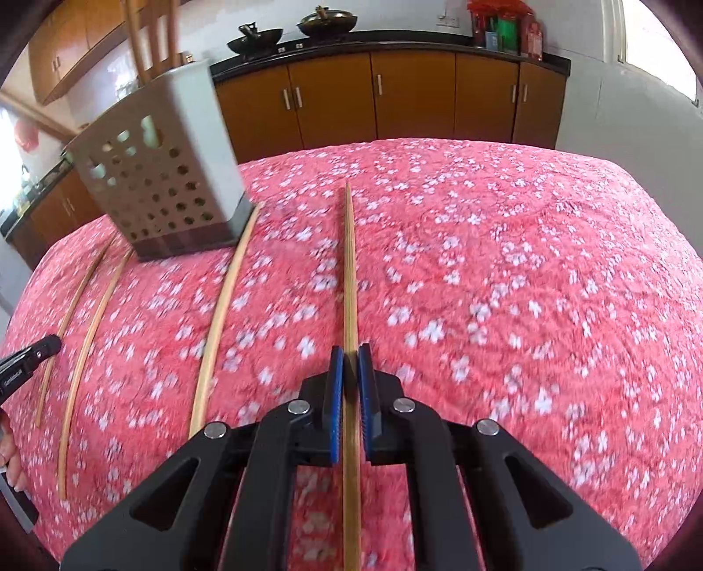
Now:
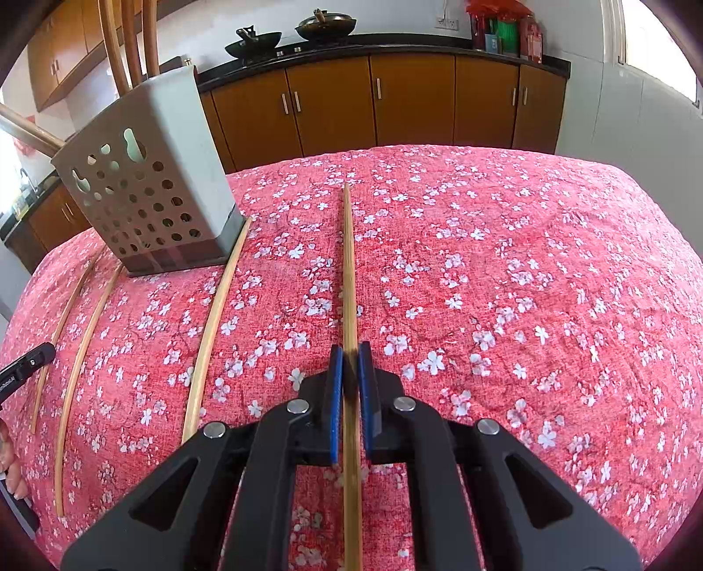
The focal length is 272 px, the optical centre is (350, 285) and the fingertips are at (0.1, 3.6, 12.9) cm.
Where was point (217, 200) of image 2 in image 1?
[230, 185]
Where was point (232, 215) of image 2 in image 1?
[242, 200]
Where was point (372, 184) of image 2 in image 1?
[374, 174]
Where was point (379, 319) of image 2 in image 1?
[383, 293]
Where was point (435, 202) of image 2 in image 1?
[434, 191]
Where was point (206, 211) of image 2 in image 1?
[220, 195]
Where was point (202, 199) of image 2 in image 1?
[216, 183]
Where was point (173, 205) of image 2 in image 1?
[187, 190]
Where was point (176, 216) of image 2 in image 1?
[190, 200]
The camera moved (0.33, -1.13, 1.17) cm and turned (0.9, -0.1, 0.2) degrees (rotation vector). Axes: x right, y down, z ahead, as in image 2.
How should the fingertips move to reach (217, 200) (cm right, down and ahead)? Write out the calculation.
In image 1: (230, 185)
Lens distortion: large, but it mostly cancels out here
With the camera's turn undone = (230, 185) rotated by (-0.9, 0.1, -0.2) degrees = (231, 190)
Parallax in x = 231 - 217 = 14 px
Pixels from centre = 231 - 350 = -119 px
Depth = (focal length × move right - pixels from centre × move ahead) / parallax = (272 × 0.33 - (-119) × 1.17) / 14 = (89.76 - (-139.23)) / 14 = 228.99 / 14 = 16.4 cm
Right of the camera ≈ -9.1 cm
Down from the camera ≈ -5.9 cm
From the fingertips = (right, down, depth) - fingertips = (-9.1, -5.9, 16.4) - (0.1, 3.6, 12.9) = (-9.2, -9.5, 3.5) cm
Would closing now pinch that exact spot? no
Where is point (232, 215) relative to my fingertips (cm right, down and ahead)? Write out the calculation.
In image 1: (242, 200)
Lens distortion: small
With the camera's turn undone = (242, 200) rotated by (-0.9, 0.1, -0.2) degrees = (243, 205)
Parallax in x = 243 - 232 = 11 px
Pixels from centre = 243 - 350 = -107 px
Depth = (focal length × move right - pixels from centre × move ahead) / parallax = (272 × 0.33 - (-107) × 1.17) / 11 = (89.76 - (-125.19)) / 11 = 214.95 / 11 = 19.5 cm
Right of the camera ≈ -9.3 cm
Down from the camera ≈ -5.6 cm
From the fingertips = (right, down, depth) - fingertips = (-9.3, -5.6, 19.5) - (0.1, 3.6, 12.9) = (-9.4, -9.2, 6.6) cm
Would closing now pinch that exact spot? no
